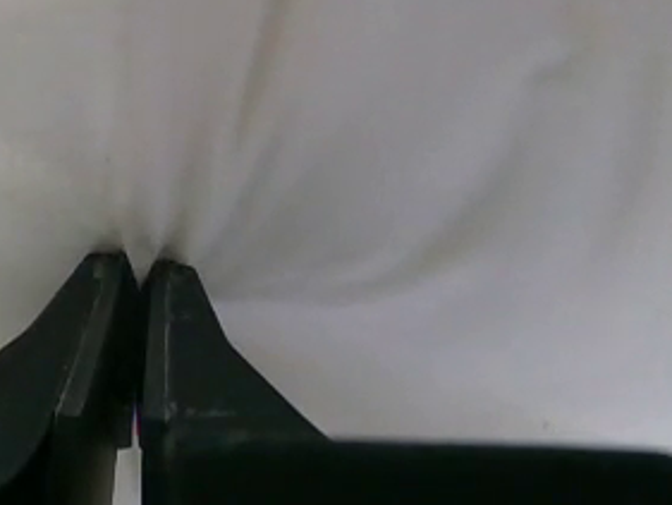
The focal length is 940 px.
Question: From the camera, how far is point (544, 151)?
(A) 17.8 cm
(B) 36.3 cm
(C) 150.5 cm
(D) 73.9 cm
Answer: A

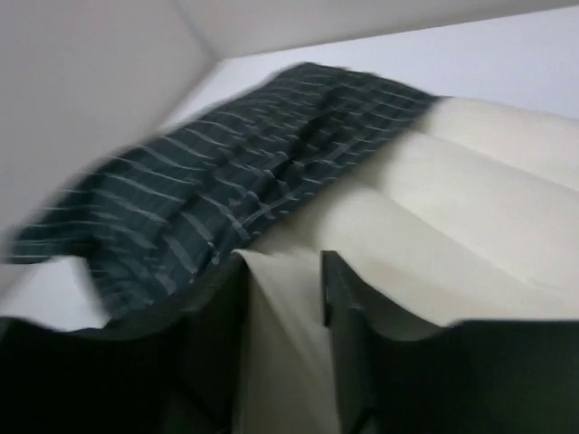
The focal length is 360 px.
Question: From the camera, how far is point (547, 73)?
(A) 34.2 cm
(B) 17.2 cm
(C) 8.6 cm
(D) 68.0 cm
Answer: A

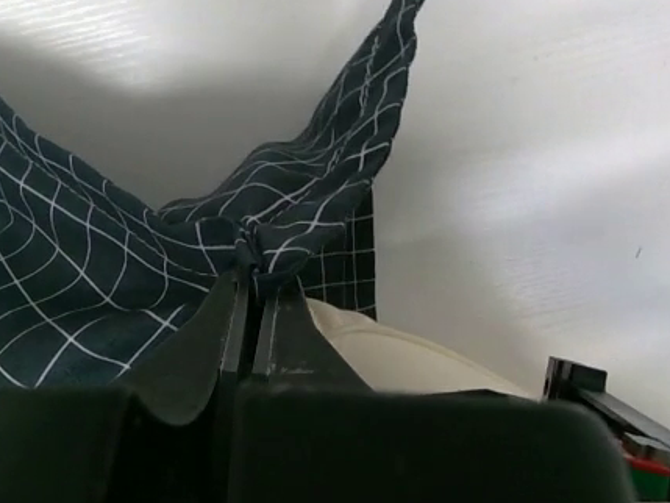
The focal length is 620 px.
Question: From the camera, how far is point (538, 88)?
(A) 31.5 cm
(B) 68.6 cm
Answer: A

